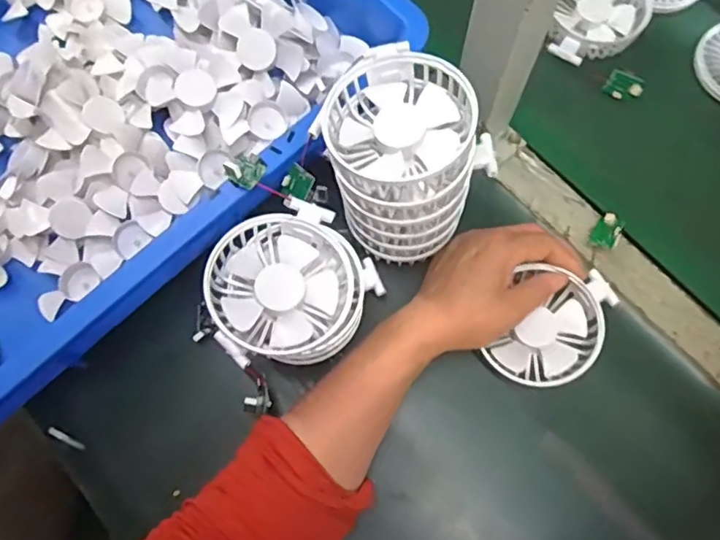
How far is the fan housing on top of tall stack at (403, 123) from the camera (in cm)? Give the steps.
Edge pixels: (310, 134), (467, 79)
True size ~ 10.1 cm
Size in pixels = sqrt((467 - 310)**2 + (134 - 79)**2) = 166 px
Focal length ~ 580 px
Depth = focal length * true size / size in pixels = 580 * 10.1 / 166 = 35.3 cm
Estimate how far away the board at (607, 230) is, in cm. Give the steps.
Edge pixels: (614, 213), (598, 247)
True size ~ 3.0 cm
Size in pixels = sqrt((614 - 598)**2 + (247 - 213)**2) = 38 px
Depth = focal length * true size / size in pixels = 580 * 3.0 / 38 = 45.8 cm
